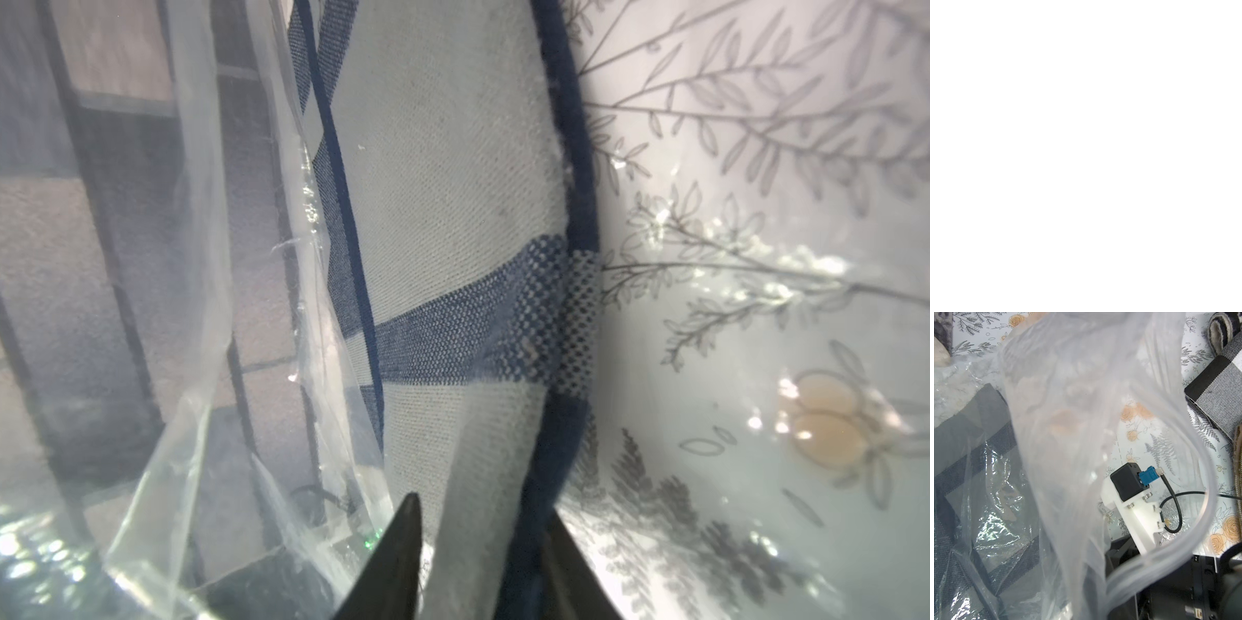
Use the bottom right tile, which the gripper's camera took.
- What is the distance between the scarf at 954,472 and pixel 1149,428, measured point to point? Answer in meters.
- It's about 0.312 m.
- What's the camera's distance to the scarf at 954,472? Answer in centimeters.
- Its depth is about 26.5 cm.
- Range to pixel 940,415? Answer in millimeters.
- Its depth is about 292 mm.
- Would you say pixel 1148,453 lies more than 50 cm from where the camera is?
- no
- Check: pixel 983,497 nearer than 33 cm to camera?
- yes
